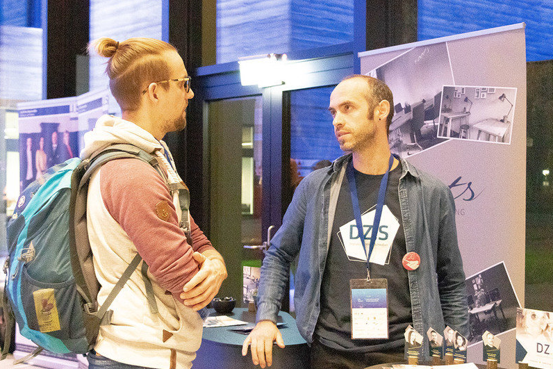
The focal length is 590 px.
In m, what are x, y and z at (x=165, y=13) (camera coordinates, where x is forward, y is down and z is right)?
(5.31, -1.54, -1.00)

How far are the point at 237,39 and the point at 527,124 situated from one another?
2622mm

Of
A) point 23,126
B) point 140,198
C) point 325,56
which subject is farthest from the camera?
point 23,126

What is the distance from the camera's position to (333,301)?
2.09m

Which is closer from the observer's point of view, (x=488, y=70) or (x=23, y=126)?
(x=488, y=70)

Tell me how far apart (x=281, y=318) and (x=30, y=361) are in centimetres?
320

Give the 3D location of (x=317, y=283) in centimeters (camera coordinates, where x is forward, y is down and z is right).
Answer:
(211, 35, 15)

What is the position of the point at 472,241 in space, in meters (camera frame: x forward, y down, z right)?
(3.26, 0.31, 1.08)

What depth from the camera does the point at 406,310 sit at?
2032 mm

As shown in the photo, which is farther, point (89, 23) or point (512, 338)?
point (89, 23)

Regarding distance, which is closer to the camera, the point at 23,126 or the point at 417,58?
the point at 417,58

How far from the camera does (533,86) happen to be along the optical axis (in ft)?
11.8

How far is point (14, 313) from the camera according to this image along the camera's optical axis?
144 centimetres

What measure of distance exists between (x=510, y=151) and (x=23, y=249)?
2.57 metres

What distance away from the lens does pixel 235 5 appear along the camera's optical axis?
5.25 meters

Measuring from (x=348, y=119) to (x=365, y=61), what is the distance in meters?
1.62

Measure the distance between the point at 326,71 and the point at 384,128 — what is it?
216cm

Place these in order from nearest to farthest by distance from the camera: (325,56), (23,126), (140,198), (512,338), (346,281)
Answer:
(140,198), (346,281), (512,338), (325,56), (23,126)

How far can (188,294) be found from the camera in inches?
52.7

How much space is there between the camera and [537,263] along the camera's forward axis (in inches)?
141

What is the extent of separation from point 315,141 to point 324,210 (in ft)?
7.80

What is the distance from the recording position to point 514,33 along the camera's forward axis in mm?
3113

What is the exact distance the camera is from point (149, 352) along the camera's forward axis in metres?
1.38
